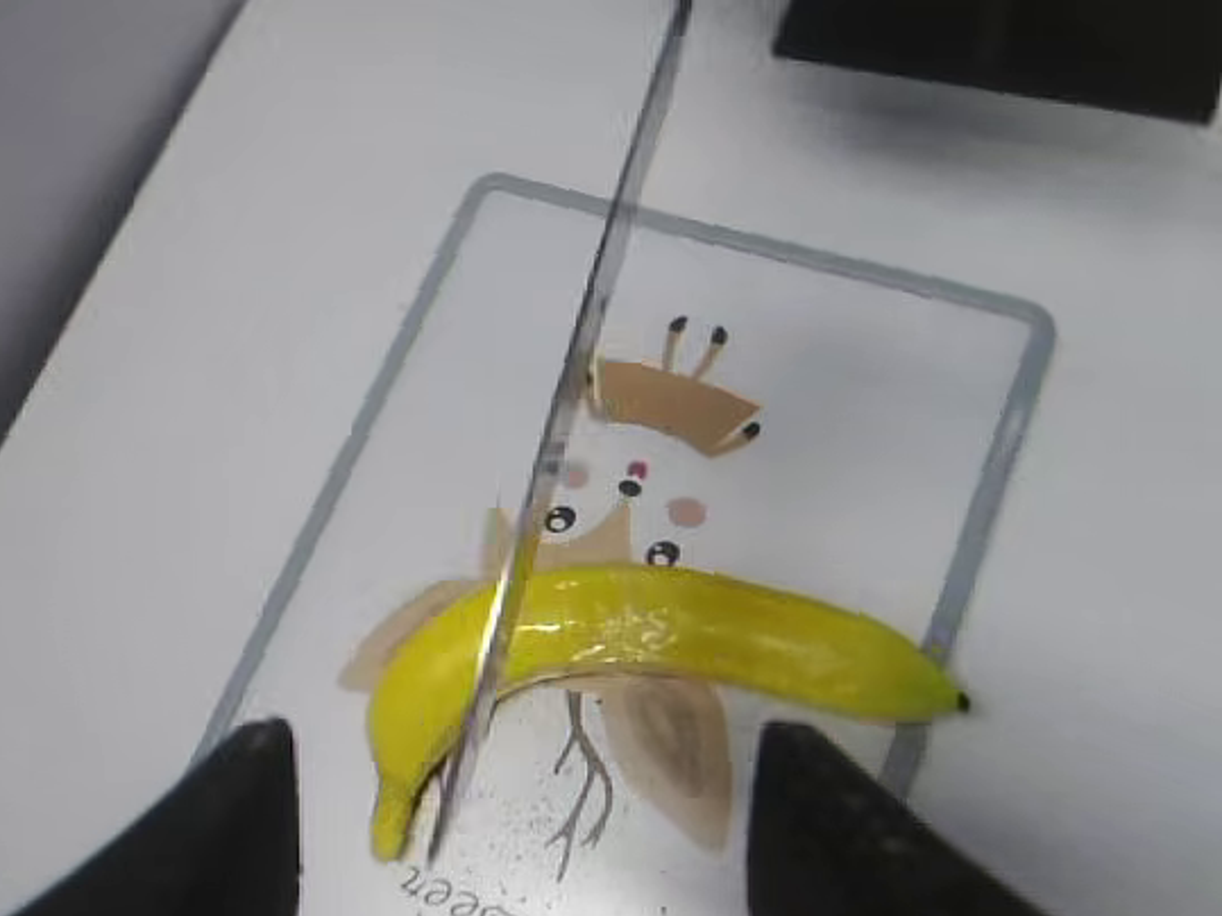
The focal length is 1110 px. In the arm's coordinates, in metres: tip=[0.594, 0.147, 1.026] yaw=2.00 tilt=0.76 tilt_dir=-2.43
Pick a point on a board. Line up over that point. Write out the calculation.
Board: at (883, 454)
Where the gripper would land: (715, 893)
Gap right in the picture ≈ 0.063 m
Gap up in the picture ≈ 0.137 m
Picture right, in the arm's axes = (cos(yaw), sin(yaw)) = (cos(2.00), sin(2.00)) = (-0.416, 0.909)
Picture up, in the arm's axes = (-sin(yaw), cos(yaw)) = (-0.909, -0.416)
Move = gap right × picture right + gap up × picture up = 0.063 × (-0.416, 0.909) + 0.137 × (-0.909, -0.416) = (-0.151, 0.000) m
New position = tip + move = (0.594, 0.147) + (-0.151, 0.000) = (0.443, 0.147) m
Length of the move = √((-0.151)² + 0.000²) = 0.151 m
Lined up already (within 0.02 m)? 0.151 ≥ 0.02, so no
